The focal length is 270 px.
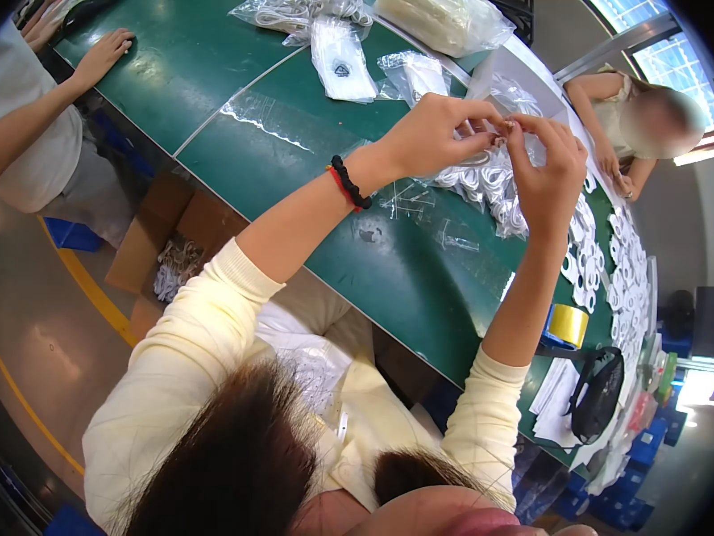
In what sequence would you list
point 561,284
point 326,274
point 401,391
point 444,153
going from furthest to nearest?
point 401,391, point 561,284, point 326,274, point 444,153

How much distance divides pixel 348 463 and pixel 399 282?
226 millimetres

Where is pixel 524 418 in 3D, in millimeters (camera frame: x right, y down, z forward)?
(352, 306, 425)

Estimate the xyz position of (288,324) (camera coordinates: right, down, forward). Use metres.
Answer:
(-0.123, 0.102, 0.477)

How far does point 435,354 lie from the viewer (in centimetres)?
36.1

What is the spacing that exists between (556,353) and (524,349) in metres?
0.26

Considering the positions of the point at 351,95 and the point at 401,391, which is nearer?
the point at 351,95

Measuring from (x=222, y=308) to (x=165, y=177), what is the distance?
67.8 centimetres

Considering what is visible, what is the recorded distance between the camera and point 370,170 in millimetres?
230

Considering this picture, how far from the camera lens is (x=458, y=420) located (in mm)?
291

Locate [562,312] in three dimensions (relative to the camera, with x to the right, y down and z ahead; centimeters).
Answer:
(33.6, 6.9, 35.0)

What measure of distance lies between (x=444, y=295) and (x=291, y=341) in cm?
27.6

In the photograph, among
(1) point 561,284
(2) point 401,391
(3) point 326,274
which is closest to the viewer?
(3) point 326,274

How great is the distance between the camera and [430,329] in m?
0.36

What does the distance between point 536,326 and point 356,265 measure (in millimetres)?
234

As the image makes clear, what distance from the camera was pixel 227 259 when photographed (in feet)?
0.86

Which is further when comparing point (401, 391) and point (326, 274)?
point (401, 391)

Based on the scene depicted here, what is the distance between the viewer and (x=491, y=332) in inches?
12.59

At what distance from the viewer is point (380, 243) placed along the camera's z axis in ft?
1.14

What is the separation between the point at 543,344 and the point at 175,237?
1.13m

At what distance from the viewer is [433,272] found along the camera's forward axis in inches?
14.51

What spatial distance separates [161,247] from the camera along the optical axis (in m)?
0.75
